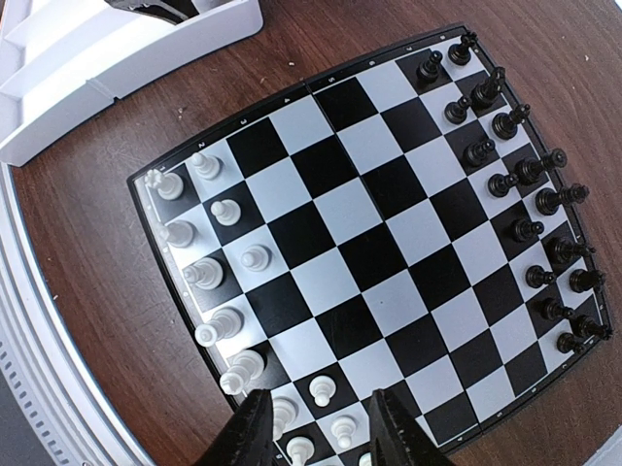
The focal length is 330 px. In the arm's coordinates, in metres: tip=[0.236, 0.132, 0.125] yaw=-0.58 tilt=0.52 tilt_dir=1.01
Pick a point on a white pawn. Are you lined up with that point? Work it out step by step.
White pawn: pixel (247, 363)
Going straight down, the gripper lands at: (322, 340)
Offset right in the picture ≈ -0.044 m
Offset up in the picture ≈ -0.012 m
Picture right, in the arm's axes = (cos(yaw), sin(yaw)) = (cos(-0.58), sin(-0.58)) = (0.836, -0.548)
Picture up, in the arm's axes = (-sin(yaw), cos(yaw)) = (0.548, 0.836)
Move = offset right × picture right + offset up × picture up = -0.044 × (0.836, -0.548) + (-0.012) × (0.548, 0.836) = (-0.043, 0.014) m
New position = tip + move = (0.236, 0.132) + (-0.043, 0.014) = (0.193, 0.146) m
Length of the move = √((-0.043)² + 0.014²) = 0.045 m
Lined up (within 0.02 m)? 0.045 ≥ 0.02, so no
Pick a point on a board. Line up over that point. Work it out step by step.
Board: pixel (392, 286)
Going straight down, the gripper lands at: (322, 340)
Offset right in the picture ≈ 0.043 m
Offset up in the picture ≈ 0.032 m
Picture right, in the arm's axes = (cos(yaw), sin(yaw)) = (cos(-0.58), sin(-0.58)) = (0.836, -0.548)
Picture up, in the arm's axes = (-sin(yaw), cos(yaw)) = (0.548, 0.836)
Move = offset right × picture right + offset up × picture up = 0.043 × (0.836, -0.548) + 0.032 × (0.548, 0.836) = (0.053, 0.003) m
New position = tip + move = (0.236, 0.132) + (0.053, 0.003) = (0.289, 0.135) m
Length of the move = √(0.053² + 0.003²) = 0.053 m
Lined up already (within 0.02 m)? 0.053 ≥ 0.02, so no
